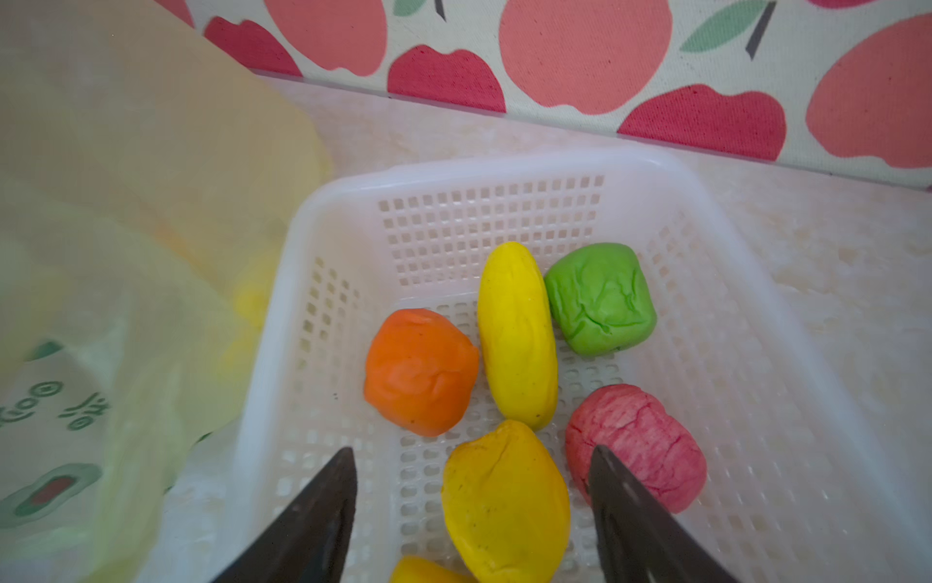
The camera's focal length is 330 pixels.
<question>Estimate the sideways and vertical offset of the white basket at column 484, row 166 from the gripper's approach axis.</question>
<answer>In gripper coordinates, pointing the fingers straight at the white basket at column 484, row 166 calls for a shift of 0.5 in right and 2.0 in up.</answer>
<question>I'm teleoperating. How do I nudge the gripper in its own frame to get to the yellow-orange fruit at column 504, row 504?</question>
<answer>Shift 0.7 in right, 2.7 in down and 1.2 in forward.</answer>
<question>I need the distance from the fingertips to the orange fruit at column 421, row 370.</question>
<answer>3.8 in, roughly.</answer>
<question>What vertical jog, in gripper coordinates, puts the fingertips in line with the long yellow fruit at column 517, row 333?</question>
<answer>The gripper's vertical error to the long yellow fruit at column 517, row 333, expressed in its own frame, is 1.4 in down.</answer>
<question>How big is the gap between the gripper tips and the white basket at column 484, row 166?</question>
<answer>Close to 7.1 in.</answer>
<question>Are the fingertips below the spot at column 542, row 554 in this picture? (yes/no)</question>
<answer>No.</answer>
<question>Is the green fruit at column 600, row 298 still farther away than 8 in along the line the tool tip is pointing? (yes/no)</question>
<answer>no</answer>
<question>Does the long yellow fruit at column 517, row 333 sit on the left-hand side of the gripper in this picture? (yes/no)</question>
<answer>no</answer>
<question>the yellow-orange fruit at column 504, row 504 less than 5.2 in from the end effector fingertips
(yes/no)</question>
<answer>yes</answer>
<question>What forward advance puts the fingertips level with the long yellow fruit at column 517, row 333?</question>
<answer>4.3 in along the approach axis.</answer>
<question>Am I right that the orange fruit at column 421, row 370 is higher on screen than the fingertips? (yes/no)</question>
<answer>Yes.</answer>
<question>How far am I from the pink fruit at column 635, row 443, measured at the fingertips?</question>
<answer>approx 4.6 in</answer>
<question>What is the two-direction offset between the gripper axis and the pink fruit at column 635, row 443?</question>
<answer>The in-plane displacement from the gripper axis to the pink fruit at column 635, row 443 amounts to 3.4 in right and 2.3 in down.</answer>
